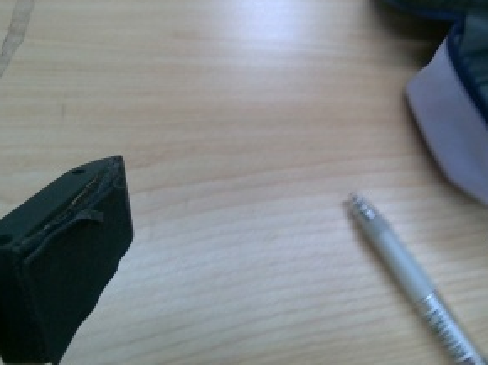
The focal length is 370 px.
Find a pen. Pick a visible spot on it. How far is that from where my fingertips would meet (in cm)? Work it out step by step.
Where the fingertips would meet: at (305, 184), depth: about 11.2 cm
Pen: at (418, 285), depth: about 15.1 cm
Forward = object depth - fingertip depth = 15.1 - 11.2 = 3.9 cm
Right of the fingertips: about 5.1 cm
Down from the fingertips: about 4.4 cm
Total distance = sqrt(forward^2 + right^2 + down^2) = sqrt(3.9^2 + 5.1^2 + 4.4^2) = 7.8 cm
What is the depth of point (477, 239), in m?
0.18
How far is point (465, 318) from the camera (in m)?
0.16
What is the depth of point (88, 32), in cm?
21.2
